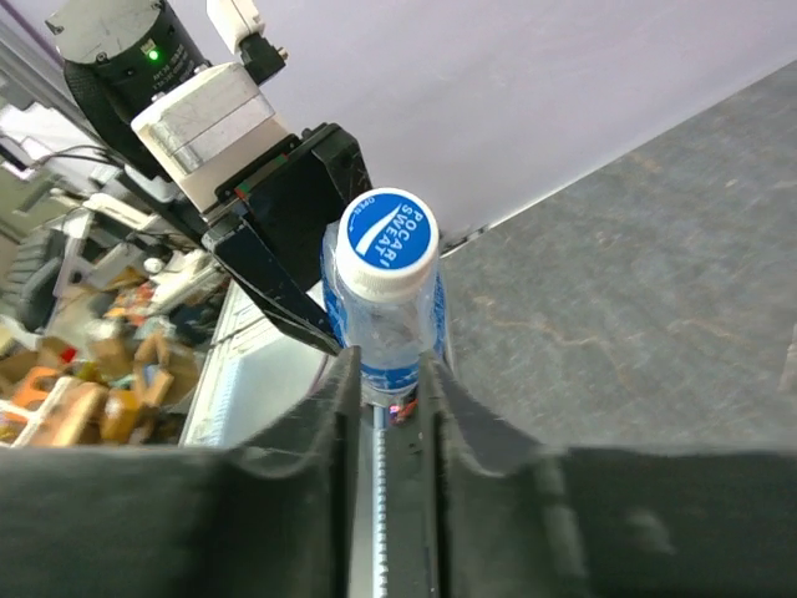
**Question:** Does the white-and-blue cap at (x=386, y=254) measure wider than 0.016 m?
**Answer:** Yes

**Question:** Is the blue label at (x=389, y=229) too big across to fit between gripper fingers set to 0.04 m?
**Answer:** No

